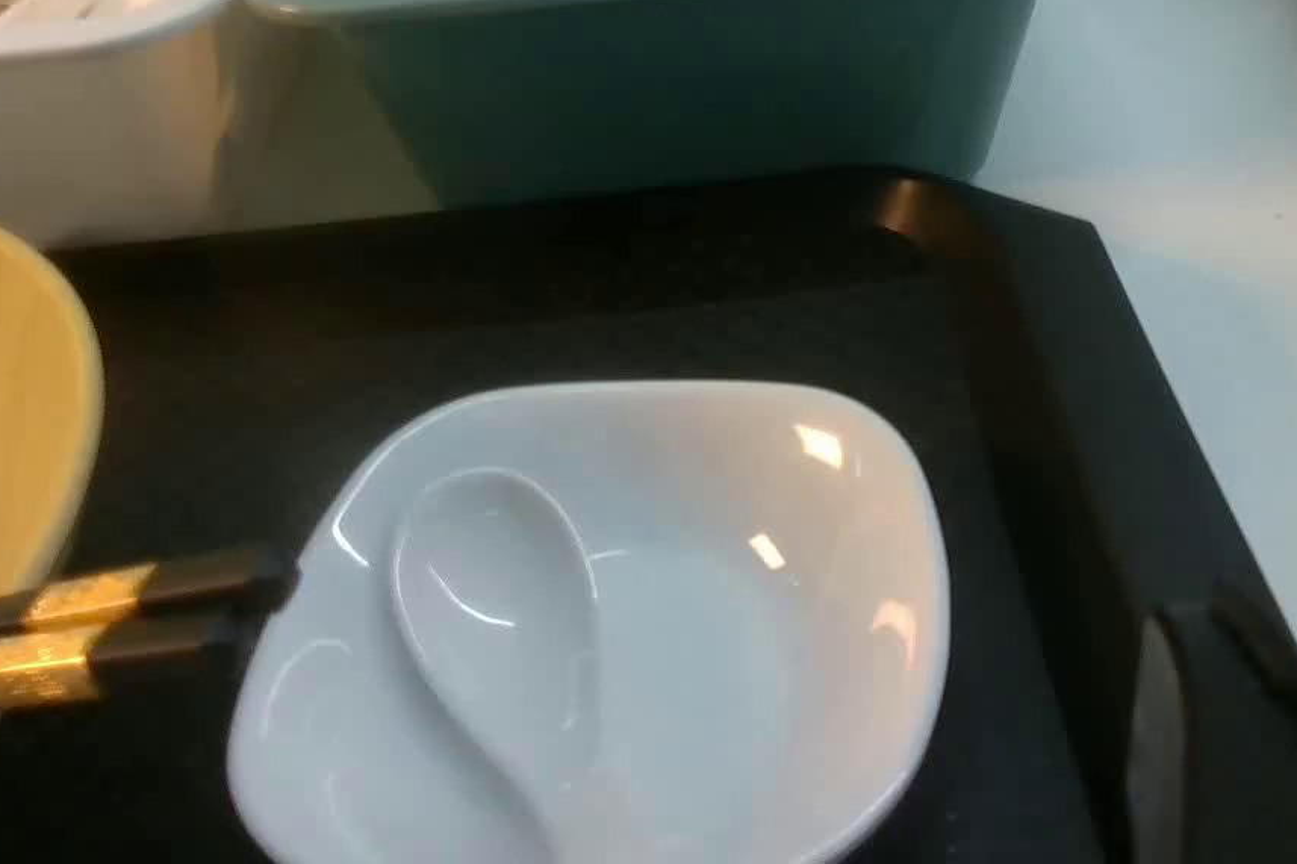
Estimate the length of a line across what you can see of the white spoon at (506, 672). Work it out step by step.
Real span ≈ 3.2 cm
Endpoints: (432, 689), (598, 653)
Apparent span = sqrt((598 - 432)^2 + (689 - 653)^2) = 170 px
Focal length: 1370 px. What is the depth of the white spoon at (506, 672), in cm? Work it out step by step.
Distance from the camera = focal length * real span / apparent span = 1370 * 3.2 / 170 = 25.8 cm
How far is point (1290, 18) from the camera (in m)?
0.50
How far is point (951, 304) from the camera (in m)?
0.36
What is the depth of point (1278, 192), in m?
0.41
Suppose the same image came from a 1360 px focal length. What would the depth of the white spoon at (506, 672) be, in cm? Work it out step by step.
Distance from the camera = focal length * real span / apparent span = 1360 * 3.2 / 170 = 25.6 cm
